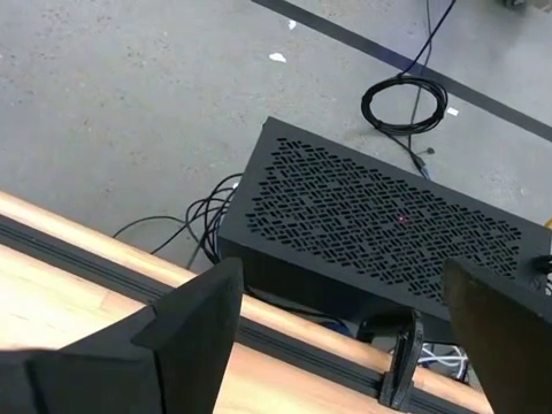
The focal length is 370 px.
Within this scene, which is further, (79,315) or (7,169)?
(7,169)

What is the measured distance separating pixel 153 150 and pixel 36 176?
35.6cm

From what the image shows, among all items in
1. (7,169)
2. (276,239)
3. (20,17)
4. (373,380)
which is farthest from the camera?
(20,17)

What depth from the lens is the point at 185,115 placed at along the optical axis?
1325 millimetres

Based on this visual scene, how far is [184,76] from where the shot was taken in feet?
4.484

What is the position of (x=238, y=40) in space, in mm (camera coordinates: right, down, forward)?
(-139, -633, 1434)

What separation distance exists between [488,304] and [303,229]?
1.830ft

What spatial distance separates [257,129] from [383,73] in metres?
0.579

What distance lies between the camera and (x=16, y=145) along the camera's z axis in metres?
1.234

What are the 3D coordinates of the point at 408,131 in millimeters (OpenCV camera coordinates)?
(502, -284, 1370)

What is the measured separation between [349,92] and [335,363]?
1285 millimetres

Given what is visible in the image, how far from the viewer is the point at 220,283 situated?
87 mm

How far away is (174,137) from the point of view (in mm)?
1298

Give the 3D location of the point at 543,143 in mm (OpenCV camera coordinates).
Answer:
(1128, -270, 1476)

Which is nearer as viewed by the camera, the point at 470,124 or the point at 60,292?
the point at 60,292

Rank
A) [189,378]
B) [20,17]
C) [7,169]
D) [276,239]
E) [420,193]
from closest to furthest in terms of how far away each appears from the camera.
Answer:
[189,378] → [276,239] → [420,193] → [7,169] → [20,17]

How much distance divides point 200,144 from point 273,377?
42.87 inches

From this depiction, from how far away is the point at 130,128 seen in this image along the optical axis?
1291 mm

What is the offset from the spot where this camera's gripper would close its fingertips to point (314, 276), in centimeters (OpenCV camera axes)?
(4.8, 10.0, 52.6)

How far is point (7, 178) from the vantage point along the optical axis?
1202mm

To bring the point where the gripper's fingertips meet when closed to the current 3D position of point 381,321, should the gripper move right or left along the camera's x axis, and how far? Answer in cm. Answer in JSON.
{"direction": "right", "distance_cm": 8.1}

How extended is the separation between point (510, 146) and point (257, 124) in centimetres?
103.3

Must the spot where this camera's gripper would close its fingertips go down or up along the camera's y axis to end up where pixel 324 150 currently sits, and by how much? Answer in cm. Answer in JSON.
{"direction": "up", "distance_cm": 12.4}

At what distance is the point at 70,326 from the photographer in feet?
0.987

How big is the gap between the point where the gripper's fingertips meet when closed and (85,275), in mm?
267

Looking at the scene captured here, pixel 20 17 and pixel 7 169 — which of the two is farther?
pixel 20 17

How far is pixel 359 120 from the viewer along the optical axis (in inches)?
55.04
